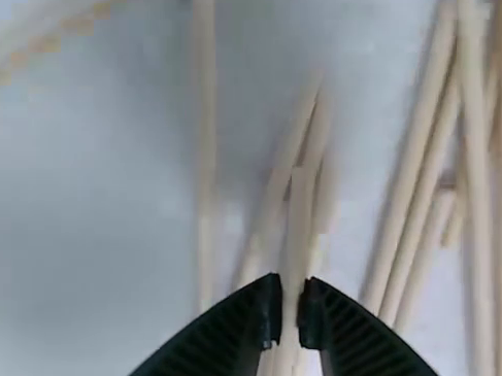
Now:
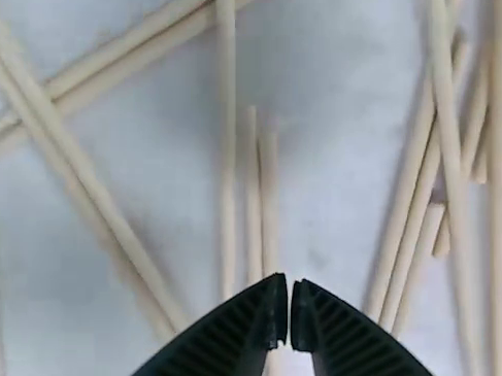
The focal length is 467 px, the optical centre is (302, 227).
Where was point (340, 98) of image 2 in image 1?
[335, 69]
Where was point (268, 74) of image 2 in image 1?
[251, 41]
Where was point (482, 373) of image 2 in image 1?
[490, 375]
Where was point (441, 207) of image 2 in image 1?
[452, 193]
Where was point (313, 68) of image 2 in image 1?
[304, 34]
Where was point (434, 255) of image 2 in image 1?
[443, 247]
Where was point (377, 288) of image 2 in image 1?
[376, 285]
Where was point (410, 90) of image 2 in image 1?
[416, 60]
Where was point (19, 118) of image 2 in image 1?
out of view
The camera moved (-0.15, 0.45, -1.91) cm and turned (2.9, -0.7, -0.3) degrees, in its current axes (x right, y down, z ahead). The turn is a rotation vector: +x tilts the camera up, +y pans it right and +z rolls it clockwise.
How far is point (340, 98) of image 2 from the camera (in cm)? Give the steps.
Match in image 1: (335, 69)
Lens distortion: small
Corrected for the turn = (335, 69) rotated by (-2.9, 0.7, 0.3) degrees = (341, 95)
Disparity in y = 95 - 98 = -3 px, too small to triangulate
Estimated depth ≈ 15.9 cm
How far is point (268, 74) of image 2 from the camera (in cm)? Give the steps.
Match in image 1: (251, 41)
Lens distortion: small
Corrected for the turn = (251, 41) rotated by (-2.9, 0.7, 0.3) degrees = (259, 68)
Disparity in x = 259 - 268 = -9 px, too small to triangulate
Estimated depth ≈ 15.7 cm
